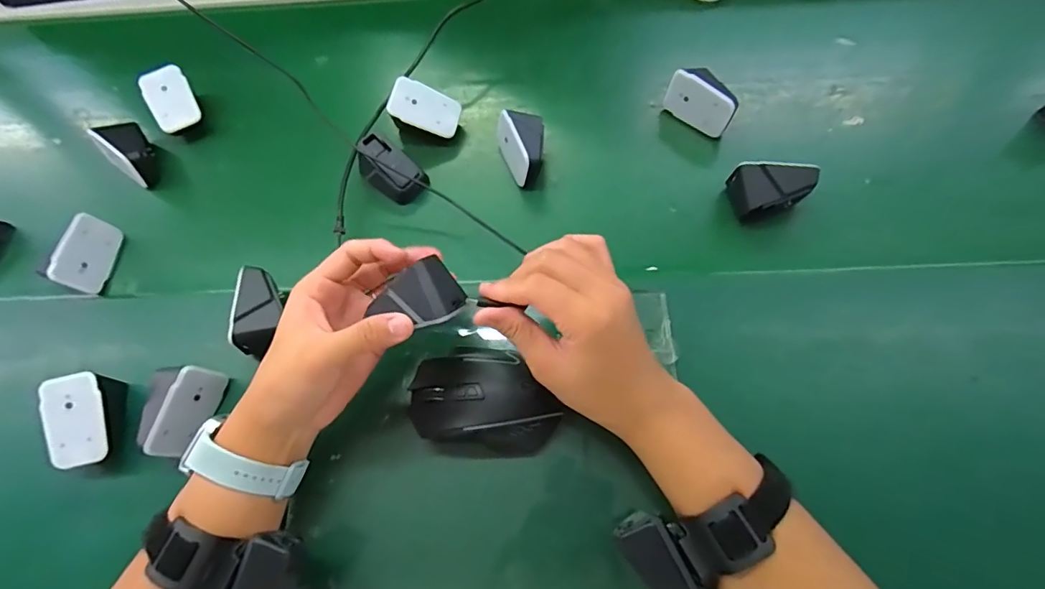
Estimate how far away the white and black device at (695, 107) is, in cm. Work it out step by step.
Edges: (670, 81), (732, 117)
Physical size ≈ 7.1 cm
Apparent size = √((732 - 670)² + (117 - 81)²) = 72 px
Focal length ≈ 480 px
Depth = focal length · physical size / apparent size = 480 · 7.1 / 72 = 47.3 cm
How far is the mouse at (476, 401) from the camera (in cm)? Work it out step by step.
Edges: (409, 384), (564, 413)
Physical size ≈ 12.1 cm
Apparent size = √((564 - 409)² + (413 - 384)²) = 158 px
Depth = focal length · physical size / apparent size = 480 · 12.1 / 158 = 36.8 cm
